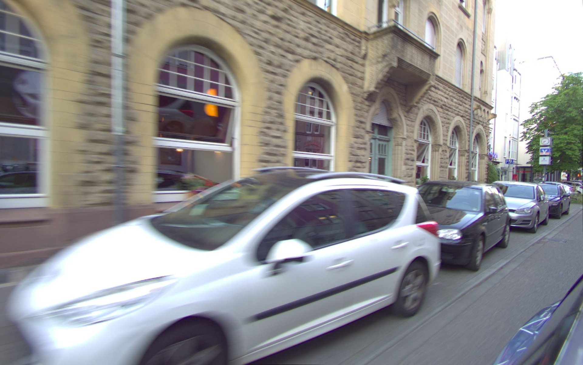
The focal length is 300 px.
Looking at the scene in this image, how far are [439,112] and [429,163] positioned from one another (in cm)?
209

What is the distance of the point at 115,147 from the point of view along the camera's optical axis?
473 centimetres

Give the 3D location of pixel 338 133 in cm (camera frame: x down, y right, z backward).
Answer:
(-125, 147, -862)

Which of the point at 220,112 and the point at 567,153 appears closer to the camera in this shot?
the point at 220,112

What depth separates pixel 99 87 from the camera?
4.57 metres

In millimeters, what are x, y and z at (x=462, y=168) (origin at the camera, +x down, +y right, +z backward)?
(-524, 8921, -15327)

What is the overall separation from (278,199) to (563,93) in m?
38.7

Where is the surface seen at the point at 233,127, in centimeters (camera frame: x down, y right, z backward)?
(-111, -122, -678)

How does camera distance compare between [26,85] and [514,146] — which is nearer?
[26,85]

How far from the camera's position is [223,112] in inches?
267

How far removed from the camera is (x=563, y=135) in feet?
85.1

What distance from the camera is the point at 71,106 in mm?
4365

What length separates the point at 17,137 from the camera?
426 centimetres

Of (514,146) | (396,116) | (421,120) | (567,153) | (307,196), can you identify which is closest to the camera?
(307,196)

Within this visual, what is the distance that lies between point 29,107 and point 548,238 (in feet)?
38.4

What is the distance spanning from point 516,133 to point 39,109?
48413mm

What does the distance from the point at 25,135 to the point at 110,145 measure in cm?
109

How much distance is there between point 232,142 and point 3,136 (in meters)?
3.83

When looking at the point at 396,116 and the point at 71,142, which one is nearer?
the point at 71,142

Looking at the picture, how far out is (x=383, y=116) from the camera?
409 inches

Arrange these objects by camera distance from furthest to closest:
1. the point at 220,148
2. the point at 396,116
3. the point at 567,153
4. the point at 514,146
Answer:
the point at 514,146 > the point at 567,153 > the point at 396,116 > the point at 220,148

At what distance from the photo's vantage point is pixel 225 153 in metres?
6.80

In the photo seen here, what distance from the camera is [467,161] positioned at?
50.4ft
